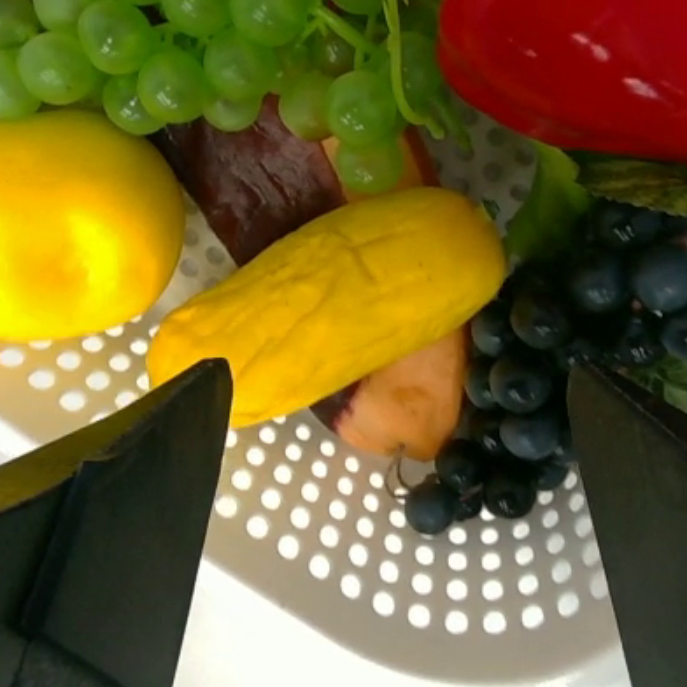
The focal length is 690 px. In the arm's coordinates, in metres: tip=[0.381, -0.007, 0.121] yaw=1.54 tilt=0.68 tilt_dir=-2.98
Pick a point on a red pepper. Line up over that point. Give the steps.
Red pepper: pixel (679, 2)
Going straight down, the gripper lands at: (419, 331)
Error right in the picture ≈ 0.055 m
Error up in the picture ≈ 0.075 m
Picture right, in the arm's axes = (cos(yaw), sin(yaw)) = (cos(1.54), sin(1.54)) = (0.031, 1.000)
Picture up, in the arm's axes = (-sin(yaw), cos(yaw)) = (-1.000, 0.031)
Move = error right × picture right + error up × picture up = 0.055 × (0.031, 1.000) + 0.075 × (-1.000, 0.031) = (-0.073, 0.057) m
Goal = tip + move = (0.381, -0.007) + (-0.073, 0.057) = (0.308, 0.050) m
Length of the move = √((-0.073)² + 0.057²) = 0.093 m
Already lined up (within 0.02 m)? 0.093 ≥ 0.02, so no
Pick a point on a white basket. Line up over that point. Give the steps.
White basket: pixel (365, 545)
Going straight down, the gripper lands at: (419, 331)
Error right in the picture ≈ -0.022 m
Error up in the picture ≈ -0.083 m
Picture right, in the arm's axes = (cos(yaw), sin(yaw)) = (cos(1.54), sin(1.54)) = (0.031, 1.000)
Picture up, in the arm's axes = (-sin(yaw), cos(yaw)) = (-1.000, 0.031)
Move = error right × picture right + error up × picture up = -0.022 × (0.031, 1.000) + (-0.083) × (-1.000, 0.031) = (0.082, -0.025) m
Goal = tip + move = (0.381, -0.007) + (0.082, -0.025) = (0.463, -0.032) m
Length of the move = √(0.082² + (-0.025)²) = 0.086 m
Already lined up (within 0.02 m)? 0.086 ≥ 0.02, so no
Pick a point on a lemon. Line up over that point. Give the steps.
Lemon: pixel (39, 219)
Going straight down, the gripper lands at: (419, 331)
Error right in the picture ≈ -0.101 m
Error up in the picture ≈ 0.031 m
Picture right, in the arm's axes = (cos(yaw), sin(yaw)) = (cos(1.54), sin(1.54)) = (0.031, 1.000)
Picture up, in the arm's axes = (-sin(yaw), cos(yaw)) = (-1.000, 0.031)
Move = error right × picture right + error up × picture up = -0.101 × (0.031, 1.000) + 0.031 × (-1.000, 0.031) = (-0.034, -0.100) m
Goal = tip + move = (0.381, -0.007) + (-0.034, -0.100) = (0.347, -0.107) m
Length of the move = √((-0.034)² + (-0.100)²) = 0.106 m
Already lined up (within 0.02 m)? 0.106 ≥ 0.02, so no
